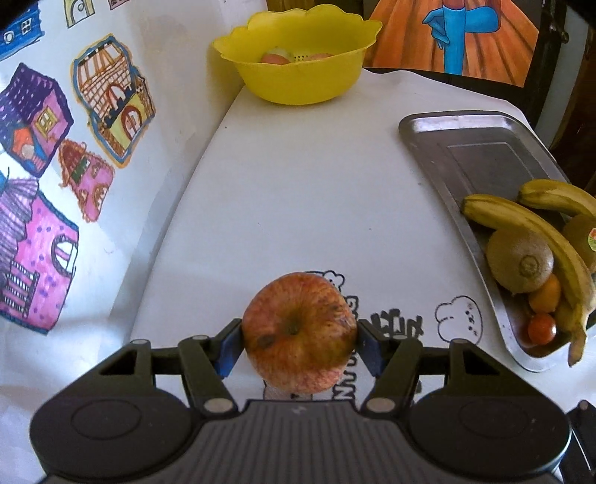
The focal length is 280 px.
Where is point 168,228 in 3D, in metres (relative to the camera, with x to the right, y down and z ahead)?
(-0.127, -0.030, 0.246)

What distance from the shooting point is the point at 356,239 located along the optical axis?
0.219 meters

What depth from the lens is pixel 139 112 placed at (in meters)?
0.186

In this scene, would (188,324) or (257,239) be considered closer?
(188,324)

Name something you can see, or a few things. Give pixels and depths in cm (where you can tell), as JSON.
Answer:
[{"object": "tablecloth", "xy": [298, 194], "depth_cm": 25.0}, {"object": "yellow bowl", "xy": [298, 78], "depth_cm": 26.9}, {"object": "framed painting", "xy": [455, 37]}, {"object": "metal tray", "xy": [484, 156], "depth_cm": 25.3}, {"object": "mottled yellow-red apple", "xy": [298, 331], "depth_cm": 12.2}]

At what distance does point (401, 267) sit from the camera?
0.663 feet

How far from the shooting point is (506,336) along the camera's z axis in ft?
0.494

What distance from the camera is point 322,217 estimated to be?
233 mm

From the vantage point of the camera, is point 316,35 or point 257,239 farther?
point 316,35

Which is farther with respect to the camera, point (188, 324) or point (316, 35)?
point (316, 35)

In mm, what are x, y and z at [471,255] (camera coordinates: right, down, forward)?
(136, -3, 189)

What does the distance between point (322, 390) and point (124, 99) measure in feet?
0.824

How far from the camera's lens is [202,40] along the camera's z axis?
0.863 ft

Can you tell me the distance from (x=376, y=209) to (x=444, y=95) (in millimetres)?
291

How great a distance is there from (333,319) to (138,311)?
0.171 meters

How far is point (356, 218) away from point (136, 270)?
0.628 ft

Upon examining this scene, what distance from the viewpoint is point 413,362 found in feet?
0.256

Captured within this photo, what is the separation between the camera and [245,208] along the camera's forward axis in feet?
0.813
